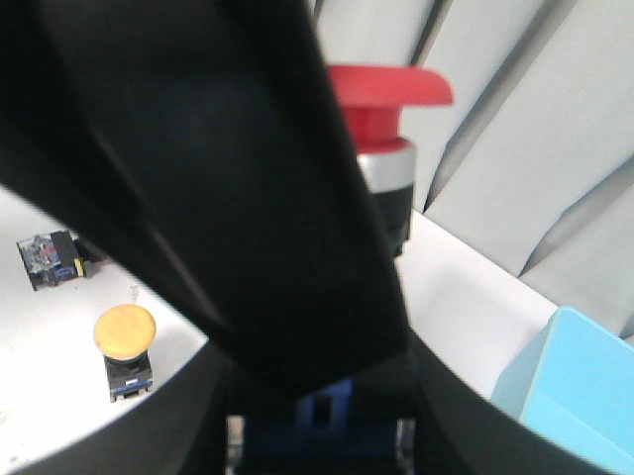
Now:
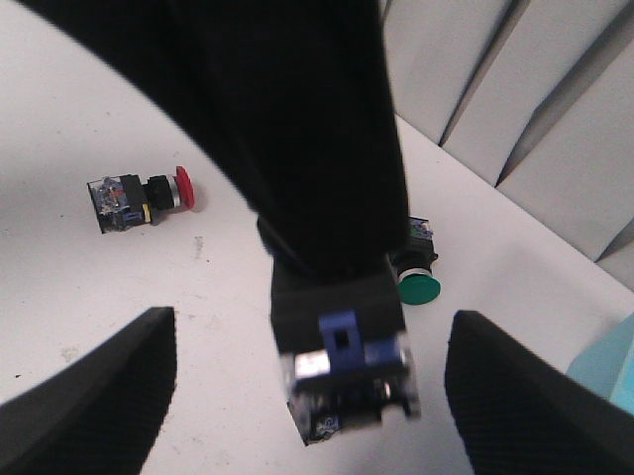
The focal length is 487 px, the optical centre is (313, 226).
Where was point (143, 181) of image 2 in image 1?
[73, 236]
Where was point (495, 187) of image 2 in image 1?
[423, 213]
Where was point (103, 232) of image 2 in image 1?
[35, 289]
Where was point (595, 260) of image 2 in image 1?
[518, 276]
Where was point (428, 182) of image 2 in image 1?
hidden
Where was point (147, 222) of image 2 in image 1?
[80, 276]
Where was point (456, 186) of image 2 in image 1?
hidden
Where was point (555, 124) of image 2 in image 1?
[466, 154]
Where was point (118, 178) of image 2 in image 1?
[48, 235]
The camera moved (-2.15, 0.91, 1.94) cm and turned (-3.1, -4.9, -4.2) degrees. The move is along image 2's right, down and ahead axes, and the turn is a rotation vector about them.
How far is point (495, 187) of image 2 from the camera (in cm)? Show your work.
Match in image 1: (423, 213)
Lens distortion: small
Without the rotation = (423, 213) rotated by (3.1, 4.9, 4.2) degrees = (470, 196)
Shift in x = 470 - 495 = -25 px
Pixels from centre = 470 - 313 = 157 px
Depth = (focal length · move right - pixels from centre · move ahead) / shift = (487 · (-2.15) - 157 · 1.94) / (-25) = (-1047.05 - 304.58) / (-25) = -1351.63 / (-25) = 54.1 cm
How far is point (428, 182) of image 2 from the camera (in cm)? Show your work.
Match in image 1: hidden, so can't triangulate
Estimated depth ≈ 52.8 cm
